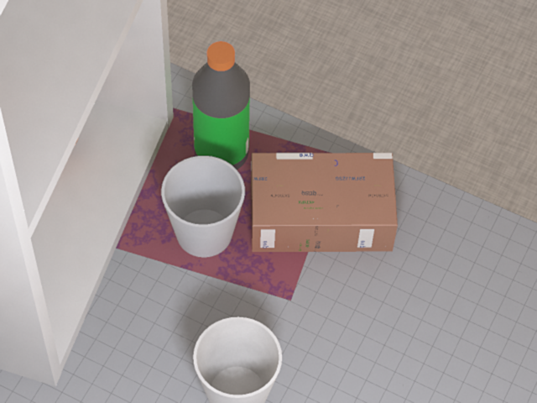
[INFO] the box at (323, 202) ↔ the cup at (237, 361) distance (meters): 0.2
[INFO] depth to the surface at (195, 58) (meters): 2.8
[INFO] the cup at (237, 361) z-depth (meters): 1.6
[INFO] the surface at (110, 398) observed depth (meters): 1.6
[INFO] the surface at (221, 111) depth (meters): 1.6
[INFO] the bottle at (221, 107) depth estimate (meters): 1.6
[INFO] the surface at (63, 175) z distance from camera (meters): 1.7
